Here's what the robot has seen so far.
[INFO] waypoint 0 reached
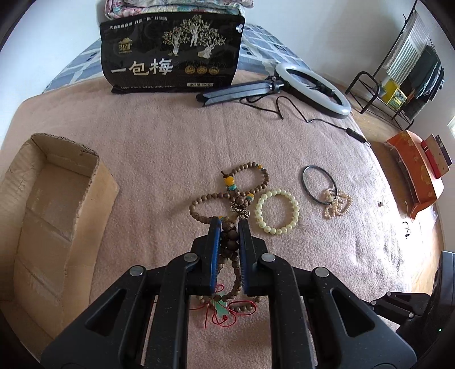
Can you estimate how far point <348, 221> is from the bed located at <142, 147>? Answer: Best guess: 32.2 centimetres.
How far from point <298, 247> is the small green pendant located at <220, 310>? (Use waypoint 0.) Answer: Roughly 11.5 centimetres.
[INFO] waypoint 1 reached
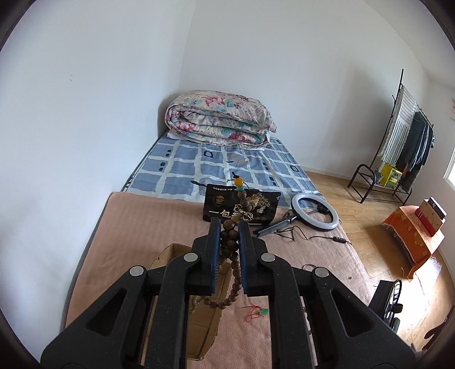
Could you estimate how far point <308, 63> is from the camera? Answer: It's 128.2 centimetres away.
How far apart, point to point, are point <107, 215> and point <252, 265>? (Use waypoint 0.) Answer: About 15.9 centimetres.
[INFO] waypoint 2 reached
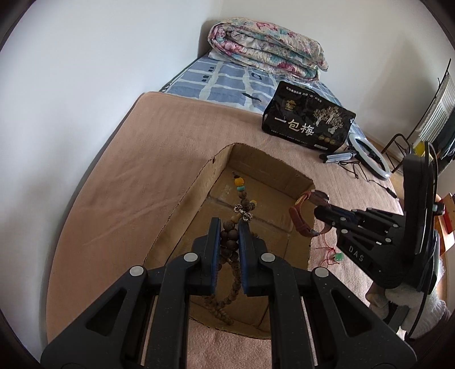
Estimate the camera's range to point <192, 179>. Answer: Point <192, 179> sits about 30.4 centimetres away.
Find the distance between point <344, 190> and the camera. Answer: About 38.6 centimetres from the camera.
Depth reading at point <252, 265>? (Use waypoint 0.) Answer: Looks like 7.6 centimetres.
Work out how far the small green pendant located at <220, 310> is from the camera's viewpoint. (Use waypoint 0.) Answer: That's 13.3 centimetres.
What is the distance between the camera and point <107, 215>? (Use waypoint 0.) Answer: Depth: 15.1 centimetres.
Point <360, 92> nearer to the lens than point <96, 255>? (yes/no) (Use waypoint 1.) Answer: no
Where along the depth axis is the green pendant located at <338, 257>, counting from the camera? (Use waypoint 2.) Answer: Roughly 26.5 centimetres from the viewpoint.
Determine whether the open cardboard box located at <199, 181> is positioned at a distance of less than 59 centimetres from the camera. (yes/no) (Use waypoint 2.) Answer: yes
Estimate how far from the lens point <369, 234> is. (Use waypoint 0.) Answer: I'd say 21.9 centimetres.
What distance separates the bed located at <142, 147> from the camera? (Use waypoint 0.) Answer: The depth is 21.2 centimetres.
